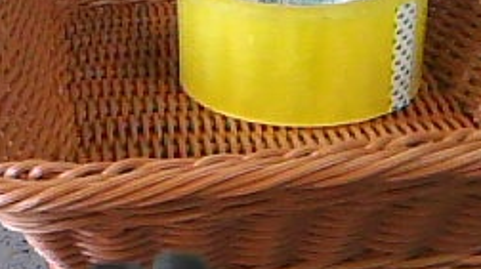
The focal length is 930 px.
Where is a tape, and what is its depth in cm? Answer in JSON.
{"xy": [302, 33], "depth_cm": 37.9}
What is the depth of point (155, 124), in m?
0.417
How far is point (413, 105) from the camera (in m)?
0.420
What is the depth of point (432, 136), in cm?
26.0
